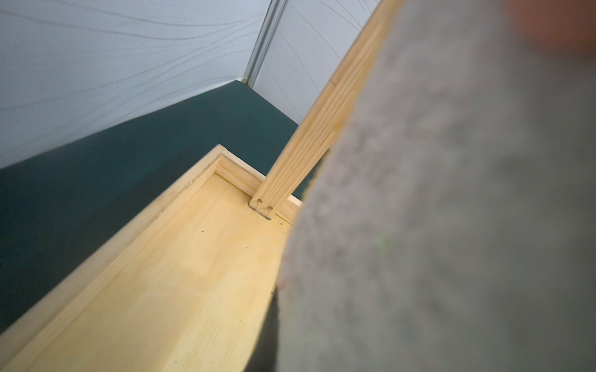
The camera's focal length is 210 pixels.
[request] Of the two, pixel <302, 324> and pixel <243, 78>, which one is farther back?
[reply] pixel <243, 78>
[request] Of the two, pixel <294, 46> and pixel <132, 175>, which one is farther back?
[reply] pixel <294, 46>
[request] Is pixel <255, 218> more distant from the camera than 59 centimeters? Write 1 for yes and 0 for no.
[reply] 0
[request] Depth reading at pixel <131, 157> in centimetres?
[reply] 31.8 centimeters
